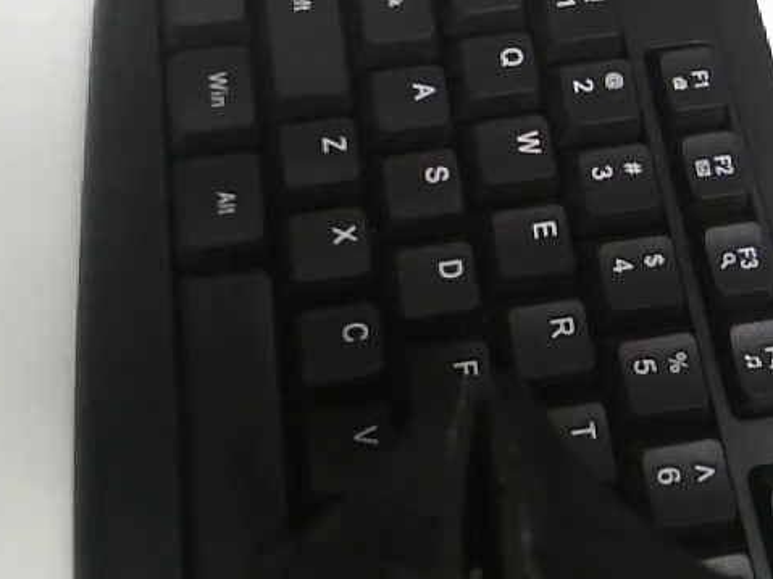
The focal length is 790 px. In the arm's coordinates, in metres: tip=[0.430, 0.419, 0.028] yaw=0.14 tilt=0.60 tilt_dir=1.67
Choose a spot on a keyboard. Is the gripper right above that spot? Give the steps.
Keyboard: pixel (467, 137)
Spot straight below the gripper: (471, 470)
Gap right in the image ≈ -0.001 m
Gap up in the image ≈ 0.064 m
Image right, in the arm's axes = (cos(yaw), sin(yaw)) = (cos(0.14), sin(0.14)) = (0.990, 0.140)
Image up, in the arm's axes = (-sin(yaw), cos(yaw)) = (-0.140, 0.990)
Move = gap right · image right + gap up · image up = -0.001 · (0.990, 0.140) + 0.064 · (-0.140, 0.990) = (-0.010, 0.063) m
Goal = tip + move = (0.430, 0.419) + (-0.010, 0.063) = (0.420, 0.482) m
Length of the move = √((-0.010)² + 0.063²) = 0.064 m
Lined up (within 0.02 m)? 0.064 ≥ 0.02, so no
